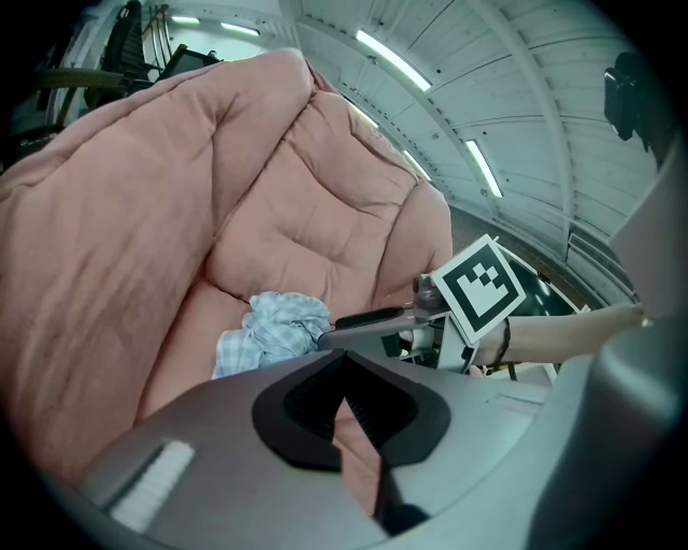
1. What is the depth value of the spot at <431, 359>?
~14.1 cm
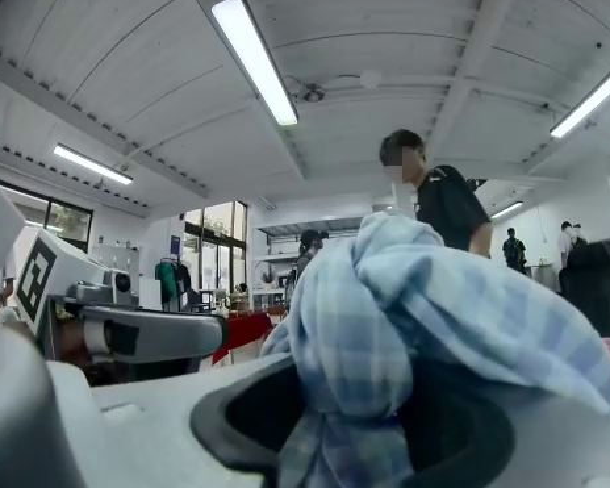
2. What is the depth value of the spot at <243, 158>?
~288.4 cm
